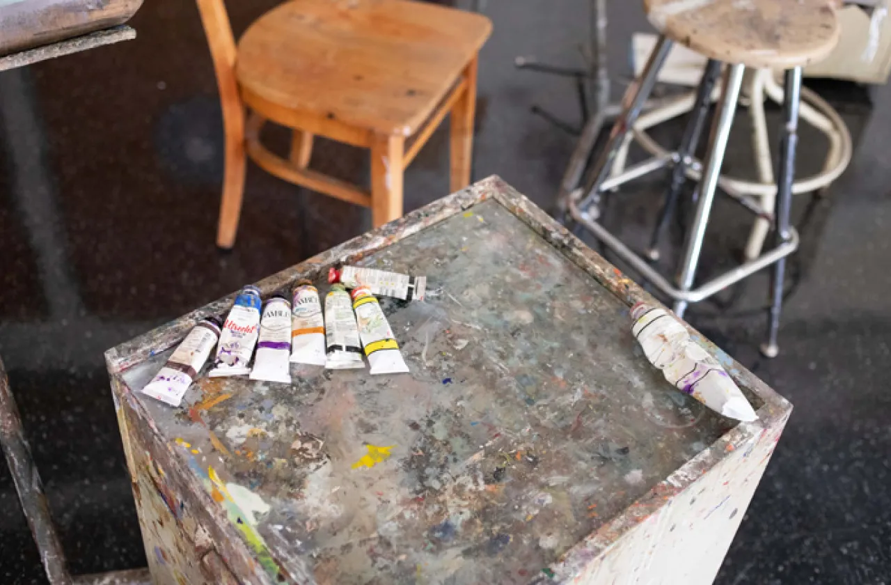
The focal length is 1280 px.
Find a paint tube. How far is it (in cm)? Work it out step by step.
Pixel: (688, 363)
Edges: (632, 309), (750, 421)
Span in the image = sqrt((750 - 632)**2 + (421 - 309)**2) = 163 px
True span ~ 17.1 cm
Distance from the camera = focal length * true span / span in the image = 1280 * 17.1 / 163 = 134.3 cm
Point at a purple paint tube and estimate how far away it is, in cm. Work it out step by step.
Pixel: (184, 363)
Edges: (158, 399), (217, 320)
Span in the image = sqrt((217 - 158)**2 + (399 - 320)**2) = 99 px
True span ~ 10.1 cm
Distance from the camera = focal length * true span / span in the image = 1280 * 10.1 / 99 = 130.6 cm
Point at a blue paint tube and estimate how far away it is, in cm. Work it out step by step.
Pixel: (239, 334)
Edges: (226, 375), (254, 286)
Span in the image = sqrt((254 - 226)**2 + (375 - 286)**2) = 93 px
True span ~ 9.7 cm
Distance from the camera = focal length * true span / span in the image = 1280 * 9.7 / 93 = 133.5 cm
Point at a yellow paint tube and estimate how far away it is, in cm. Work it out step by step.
Pixel: (376, 334)
Edges: (357, 287), (392, 372)
Span in the image = sqrt((392 - 357)**2 + (372 - 287)**2) = 92 px
True span ~ 9.8 cm
Distance from the camera = focal length * true span / span in the image = 1280 * 9.8 / 92 = 136.3 cm
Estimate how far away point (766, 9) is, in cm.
175.4
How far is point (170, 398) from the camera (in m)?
1.280
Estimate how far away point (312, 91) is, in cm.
186.6
